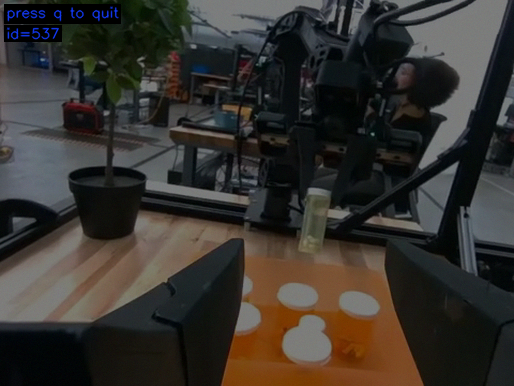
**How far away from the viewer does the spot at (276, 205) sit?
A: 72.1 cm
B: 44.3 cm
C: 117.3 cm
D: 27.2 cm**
A

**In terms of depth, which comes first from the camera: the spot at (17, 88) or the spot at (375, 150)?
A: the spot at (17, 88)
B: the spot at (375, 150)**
B

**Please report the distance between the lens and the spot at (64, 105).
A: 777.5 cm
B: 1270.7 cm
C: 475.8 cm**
C

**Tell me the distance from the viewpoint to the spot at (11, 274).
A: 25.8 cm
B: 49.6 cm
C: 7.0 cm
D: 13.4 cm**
B

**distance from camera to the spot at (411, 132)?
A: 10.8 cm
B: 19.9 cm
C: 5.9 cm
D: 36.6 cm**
D

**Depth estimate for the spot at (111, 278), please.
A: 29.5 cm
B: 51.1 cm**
B

